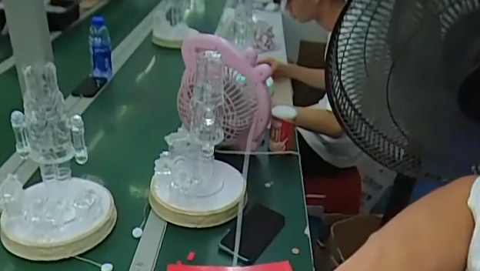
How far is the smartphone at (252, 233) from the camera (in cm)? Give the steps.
Edges: (271, 208), (231, 255)
Physical size across the line of sight ≈ 12.6 cm
Size in pixels = √((271 − 231)² + (255 − 208)²) = 62 px
Focal length ≈ 440 px
Depth = focal length × physical size ÷ size in pixels = 440 × 12.6 ÷ 62 = 89.4 cm
